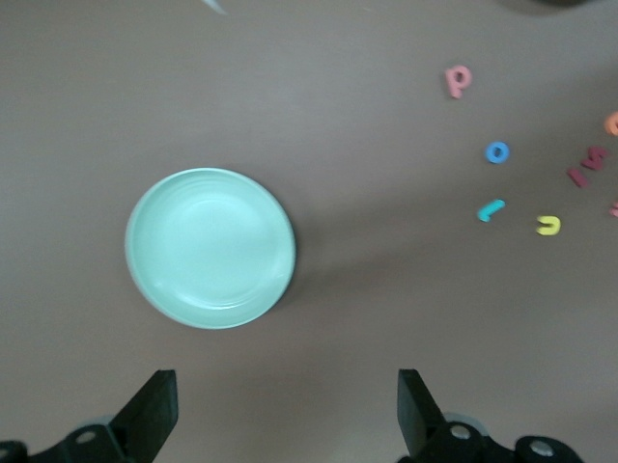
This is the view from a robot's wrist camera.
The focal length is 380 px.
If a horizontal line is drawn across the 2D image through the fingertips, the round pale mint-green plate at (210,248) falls above it.
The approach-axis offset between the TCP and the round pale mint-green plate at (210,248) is 0.300 m.
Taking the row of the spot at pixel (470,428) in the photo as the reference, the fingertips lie above it.
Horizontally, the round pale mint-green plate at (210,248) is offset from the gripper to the left.
